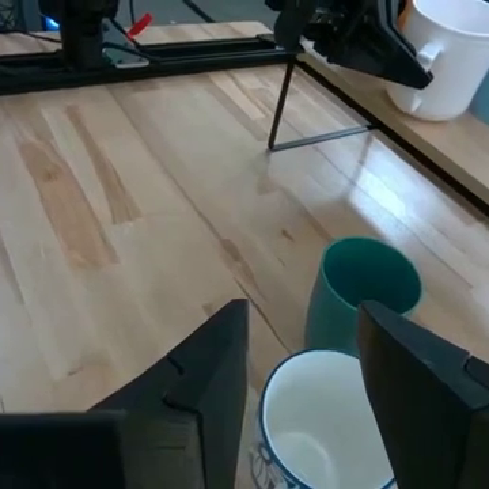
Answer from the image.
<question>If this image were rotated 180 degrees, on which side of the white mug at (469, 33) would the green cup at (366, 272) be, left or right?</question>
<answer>right</answer>
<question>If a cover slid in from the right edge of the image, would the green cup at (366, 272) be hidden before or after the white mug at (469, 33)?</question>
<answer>after</answer>
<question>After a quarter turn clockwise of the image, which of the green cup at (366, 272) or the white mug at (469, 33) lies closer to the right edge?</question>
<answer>the white mug</answer>
